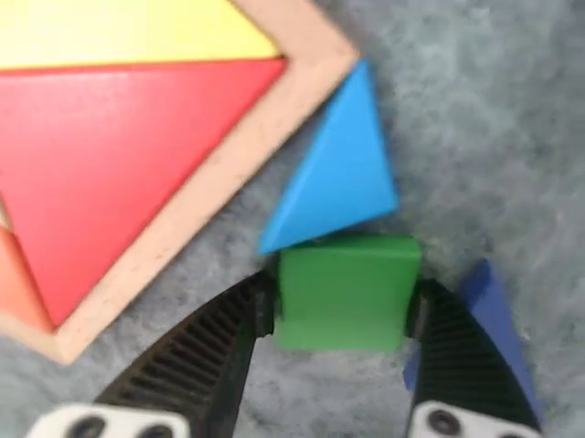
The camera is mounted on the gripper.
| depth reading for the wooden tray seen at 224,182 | 92 mm. |
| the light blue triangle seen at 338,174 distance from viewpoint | 90 mm. |
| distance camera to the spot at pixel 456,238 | 106 mm. |
